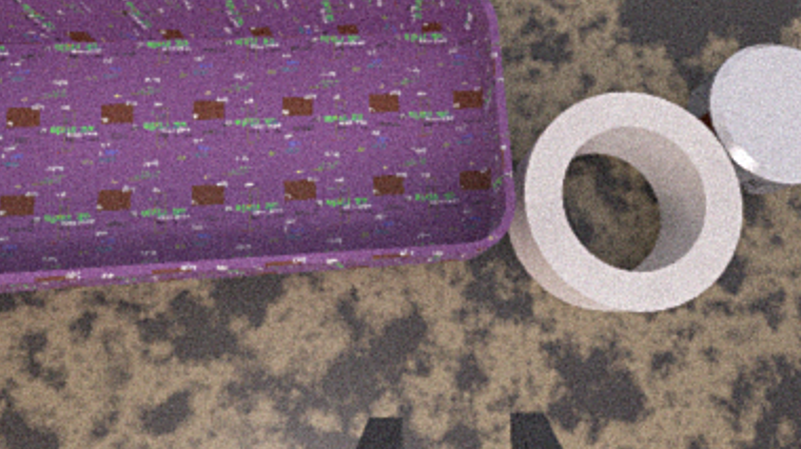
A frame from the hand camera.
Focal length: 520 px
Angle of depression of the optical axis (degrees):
81 deg
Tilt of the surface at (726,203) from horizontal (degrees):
0 deg
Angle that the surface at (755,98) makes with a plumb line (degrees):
90 deg
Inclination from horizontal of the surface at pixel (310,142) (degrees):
0 deg
